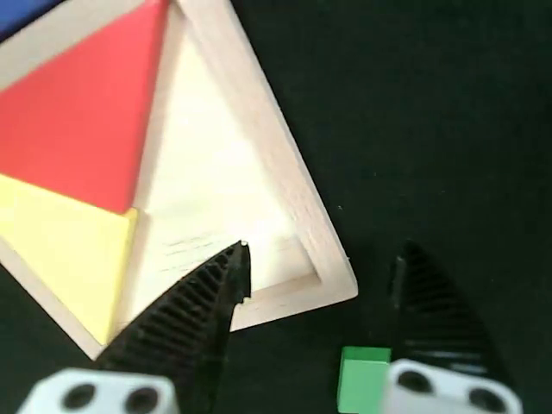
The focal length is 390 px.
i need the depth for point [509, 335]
about 173mm
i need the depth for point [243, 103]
about 129mm
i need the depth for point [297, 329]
about 176mm
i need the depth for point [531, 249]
about 152mm
